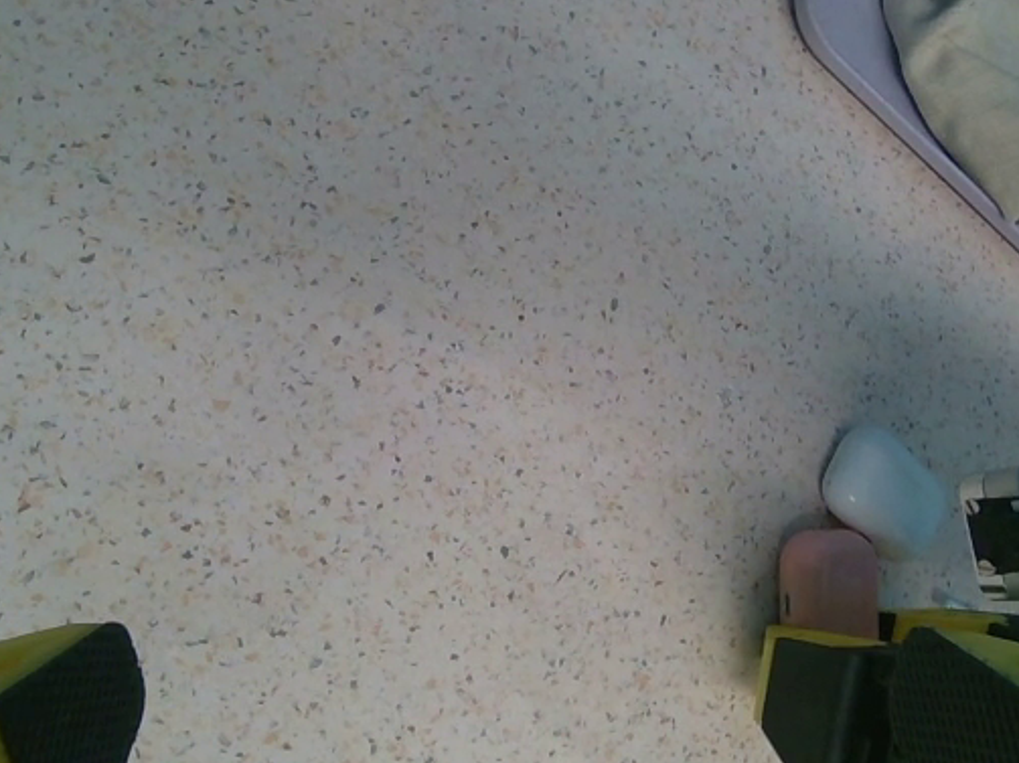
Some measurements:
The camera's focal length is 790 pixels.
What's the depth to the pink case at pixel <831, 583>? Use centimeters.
31.7 cm.
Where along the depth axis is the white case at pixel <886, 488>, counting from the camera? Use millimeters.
333 mm.
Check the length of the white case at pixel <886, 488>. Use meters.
0.060 m.
